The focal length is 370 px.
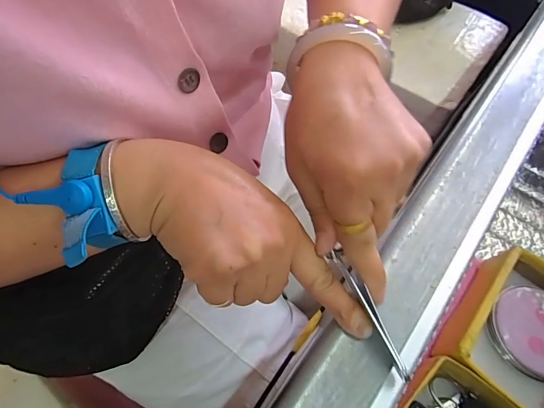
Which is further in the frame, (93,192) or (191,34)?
(191,34)

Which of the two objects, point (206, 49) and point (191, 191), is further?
point (206, 49)

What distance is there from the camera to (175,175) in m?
0.179

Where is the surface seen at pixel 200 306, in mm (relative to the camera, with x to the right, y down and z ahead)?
(-70, 97, 345)

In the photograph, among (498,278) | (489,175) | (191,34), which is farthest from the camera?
(498,278)

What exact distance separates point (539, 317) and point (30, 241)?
366 mm

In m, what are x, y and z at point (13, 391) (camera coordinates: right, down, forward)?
(-0.270, 0.195, 0.353)

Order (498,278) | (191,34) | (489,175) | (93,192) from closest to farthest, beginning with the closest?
(93,192)
(191,34)
(489,175)
(498,278)

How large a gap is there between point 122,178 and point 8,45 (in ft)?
0.236

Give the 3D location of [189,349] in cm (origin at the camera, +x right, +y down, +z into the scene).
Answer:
(-7.8, 13.4, 33.4)

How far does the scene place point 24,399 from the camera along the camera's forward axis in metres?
0.350

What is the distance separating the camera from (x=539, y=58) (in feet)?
1.194

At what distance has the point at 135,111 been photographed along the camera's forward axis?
0.619 feet

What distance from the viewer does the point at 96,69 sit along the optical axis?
0.165 meters

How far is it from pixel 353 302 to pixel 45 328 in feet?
0.777

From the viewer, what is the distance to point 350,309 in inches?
8.28

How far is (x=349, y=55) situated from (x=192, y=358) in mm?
281

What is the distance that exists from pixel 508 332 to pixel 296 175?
0.222 meters

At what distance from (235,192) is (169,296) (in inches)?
6.36

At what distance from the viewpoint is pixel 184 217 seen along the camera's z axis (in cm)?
17.4

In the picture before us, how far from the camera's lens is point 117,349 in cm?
30.4

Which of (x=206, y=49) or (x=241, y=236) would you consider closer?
(x=241, y=236)

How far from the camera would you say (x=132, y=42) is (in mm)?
180
